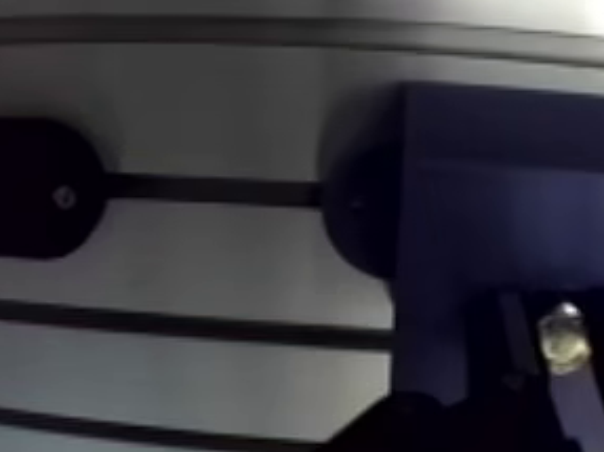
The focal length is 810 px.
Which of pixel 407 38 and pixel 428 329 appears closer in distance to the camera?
pixel 428 329

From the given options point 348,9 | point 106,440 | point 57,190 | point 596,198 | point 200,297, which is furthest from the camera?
point 106,440

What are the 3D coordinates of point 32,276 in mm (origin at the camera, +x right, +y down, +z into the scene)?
(-95, 17, 271)

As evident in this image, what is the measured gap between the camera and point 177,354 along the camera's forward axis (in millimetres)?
277

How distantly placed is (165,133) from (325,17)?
0.060 metres

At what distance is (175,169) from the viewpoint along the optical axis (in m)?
0.248

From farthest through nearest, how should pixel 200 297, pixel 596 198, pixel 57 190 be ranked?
pixel 200 297, pixel 57 190, pixel 596 198

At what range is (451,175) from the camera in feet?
0.546

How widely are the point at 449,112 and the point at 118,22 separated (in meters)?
0.105

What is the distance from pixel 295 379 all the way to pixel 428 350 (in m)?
0.101

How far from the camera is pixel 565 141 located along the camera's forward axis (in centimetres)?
18.0

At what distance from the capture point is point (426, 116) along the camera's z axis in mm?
196

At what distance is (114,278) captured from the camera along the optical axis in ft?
0.878

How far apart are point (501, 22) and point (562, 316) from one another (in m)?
0.091

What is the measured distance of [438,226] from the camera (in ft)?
0.560

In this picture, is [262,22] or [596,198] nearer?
[596,198]

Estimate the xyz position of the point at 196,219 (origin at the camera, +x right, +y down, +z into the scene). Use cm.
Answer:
(-3.3, -0.2, 25.5)

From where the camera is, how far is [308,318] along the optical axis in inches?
10.39

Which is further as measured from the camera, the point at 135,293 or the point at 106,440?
the point at 106,440

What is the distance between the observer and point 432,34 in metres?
0.224

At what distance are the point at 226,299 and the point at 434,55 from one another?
0.340ft

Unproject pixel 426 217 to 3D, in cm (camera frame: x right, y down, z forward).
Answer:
(2.6, -0.2, 17.0)

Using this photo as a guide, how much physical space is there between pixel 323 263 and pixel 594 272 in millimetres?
103
